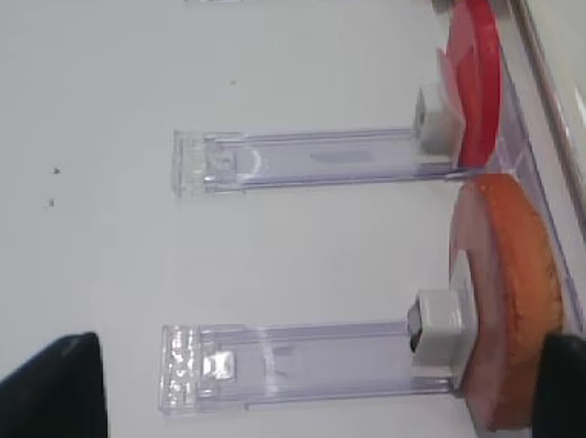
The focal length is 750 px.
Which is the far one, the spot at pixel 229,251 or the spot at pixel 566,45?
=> The spot at pixel 566,45
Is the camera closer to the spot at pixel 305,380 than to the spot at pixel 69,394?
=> Nope
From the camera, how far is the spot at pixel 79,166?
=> Roughly 40 centimeters
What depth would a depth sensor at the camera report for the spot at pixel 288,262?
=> Roughly 36 centimeters
